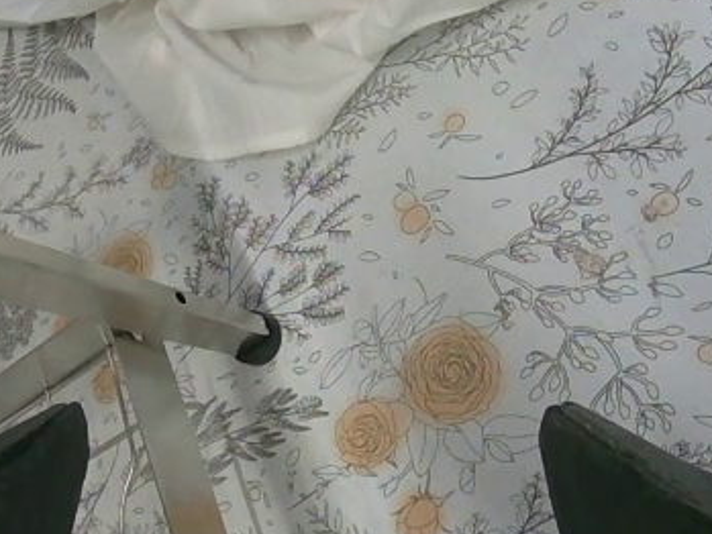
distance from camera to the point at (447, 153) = 33 cm
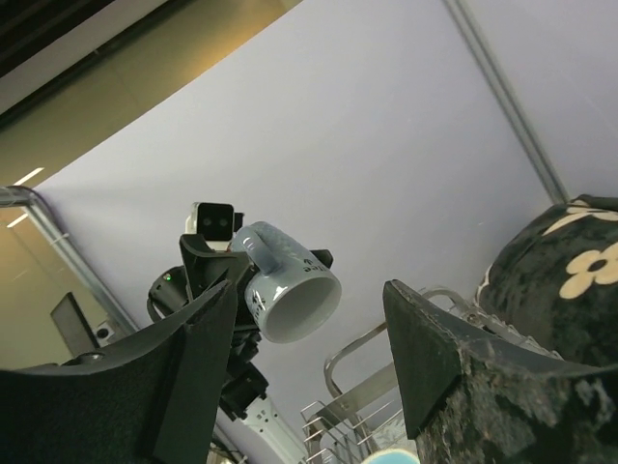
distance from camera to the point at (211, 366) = 11 cm
